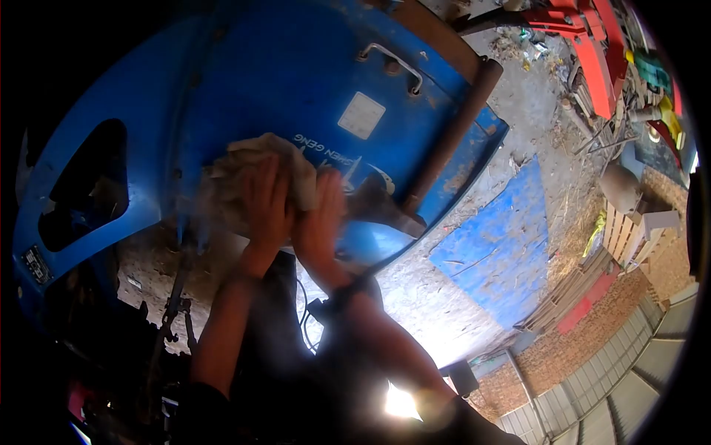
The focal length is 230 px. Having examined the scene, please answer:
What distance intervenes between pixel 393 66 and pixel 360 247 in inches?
22.13

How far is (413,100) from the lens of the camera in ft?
1.050

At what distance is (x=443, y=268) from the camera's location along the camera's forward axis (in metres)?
1.523

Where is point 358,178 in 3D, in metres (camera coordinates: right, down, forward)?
(0.000, -0.076, 0.382)

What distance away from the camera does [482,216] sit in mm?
1309

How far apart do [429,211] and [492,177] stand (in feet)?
3.222

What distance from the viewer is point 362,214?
16.15 inches

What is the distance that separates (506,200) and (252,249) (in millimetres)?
1509

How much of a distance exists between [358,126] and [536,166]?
152.3 centimetres

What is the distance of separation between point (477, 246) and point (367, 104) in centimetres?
148.0

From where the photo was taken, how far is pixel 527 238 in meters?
1.676

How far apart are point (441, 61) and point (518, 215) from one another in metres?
1.587

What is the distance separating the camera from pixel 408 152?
374 mm

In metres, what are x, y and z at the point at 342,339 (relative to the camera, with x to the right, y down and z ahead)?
(-0.028, 0.212, 0.379)

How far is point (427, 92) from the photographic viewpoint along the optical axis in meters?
0.320

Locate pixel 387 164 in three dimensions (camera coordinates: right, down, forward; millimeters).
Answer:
(50, -101, 378)

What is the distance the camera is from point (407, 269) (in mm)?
1421

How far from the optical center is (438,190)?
1.393 ft
